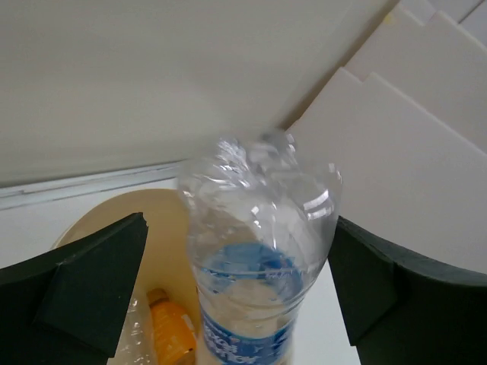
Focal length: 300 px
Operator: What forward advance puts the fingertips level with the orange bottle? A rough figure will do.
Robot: Approx. 1 centimeter.
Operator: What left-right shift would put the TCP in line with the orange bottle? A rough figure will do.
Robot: Should be 9 centimeters left.
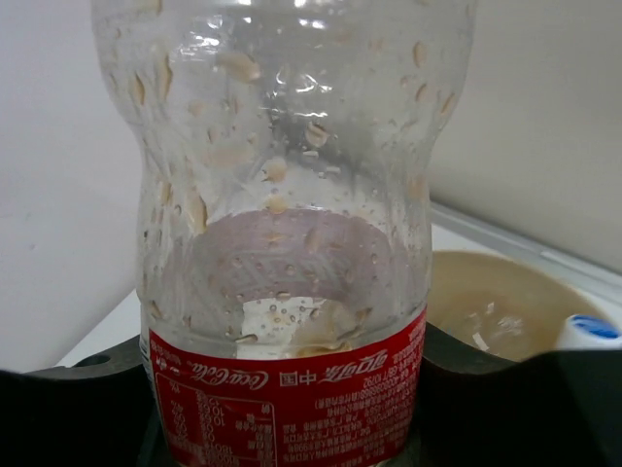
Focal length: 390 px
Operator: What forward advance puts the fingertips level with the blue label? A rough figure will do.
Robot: Approx. 2 centimeters.
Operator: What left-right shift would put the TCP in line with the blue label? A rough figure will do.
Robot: Should be 18 centimeters right.
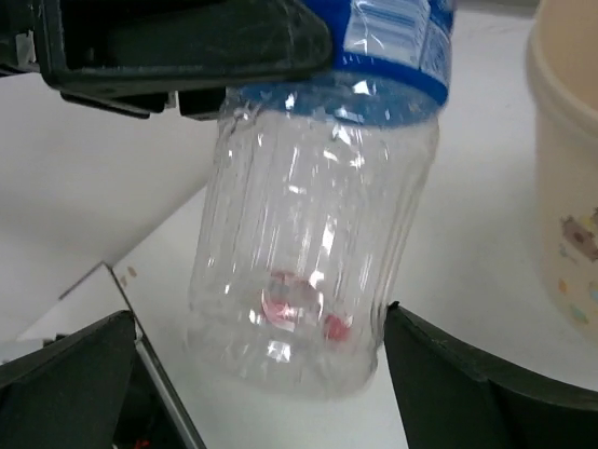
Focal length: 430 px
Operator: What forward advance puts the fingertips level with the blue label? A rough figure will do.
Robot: Approx. 4 centimeters.
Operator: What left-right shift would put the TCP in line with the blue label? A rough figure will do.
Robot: Should be 4 centimeters right.
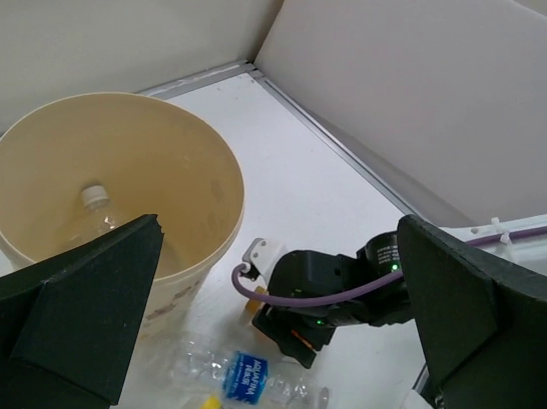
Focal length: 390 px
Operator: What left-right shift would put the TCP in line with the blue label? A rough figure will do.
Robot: Should be 5 centimeters left.
